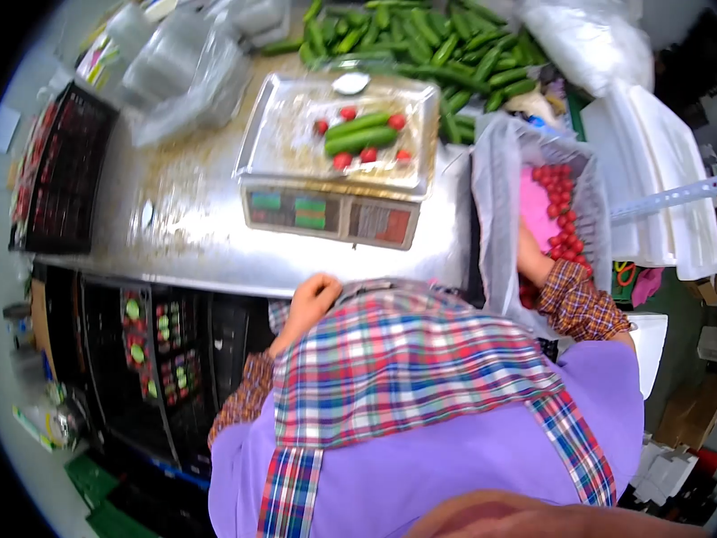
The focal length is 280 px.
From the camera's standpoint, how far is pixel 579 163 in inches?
16.13

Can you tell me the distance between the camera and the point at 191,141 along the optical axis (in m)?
0.521

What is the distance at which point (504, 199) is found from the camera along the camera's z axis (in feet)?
1.229

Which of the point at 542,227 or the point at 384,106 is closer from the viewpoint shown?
the point at 384,106

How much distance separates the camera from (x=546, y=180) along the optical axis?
46.4 cm

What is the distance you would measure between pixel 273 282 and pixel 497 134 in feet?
1.624

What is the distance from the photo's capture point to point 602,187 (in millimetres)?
356

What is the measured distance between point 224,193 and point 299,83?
10.87 inches

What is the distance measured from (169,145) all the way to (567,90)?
40.68 inches

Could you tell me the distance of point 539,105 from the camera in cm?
45.4

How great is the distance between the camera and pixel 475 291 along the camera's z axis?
51.0 centimetres

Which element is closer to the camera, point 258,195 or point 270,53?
point 258,195

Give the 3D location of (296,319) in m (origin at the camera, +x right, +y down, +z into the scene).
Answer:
(-0.093, 0.075, 0.401)

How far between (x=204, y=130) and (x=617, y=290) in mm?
1083

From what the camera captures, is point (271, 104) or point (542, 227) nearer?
point (271, 104)

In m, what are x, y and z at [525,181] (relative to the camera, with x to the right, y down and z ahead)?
(0.349, -0.188, 0.482)

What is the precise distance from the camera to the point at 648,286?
0.407 meters

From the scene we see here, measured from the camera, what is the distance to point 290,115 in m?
0.428

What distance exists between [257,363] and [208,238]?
1.012 feet

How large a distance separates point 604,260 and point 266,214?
64.2 centimetres

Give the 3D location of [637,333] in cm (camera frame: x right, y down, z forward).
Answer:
(82.4, 19.4, 47.6)
